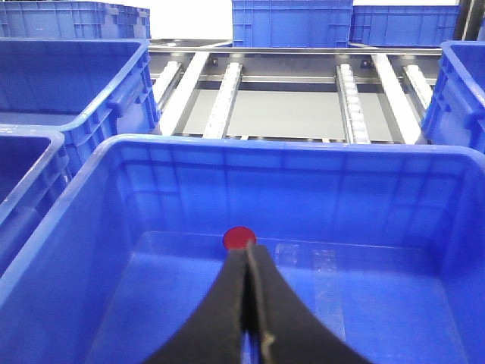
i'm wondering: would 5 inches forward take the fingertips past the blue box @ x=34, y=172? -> No
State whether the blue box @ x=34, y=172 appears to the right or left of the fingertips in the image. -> Left
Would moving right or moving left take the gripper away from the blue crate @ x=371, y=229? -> Left
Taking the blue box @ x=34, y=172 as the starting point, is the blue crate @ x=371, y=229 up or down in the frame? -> Down
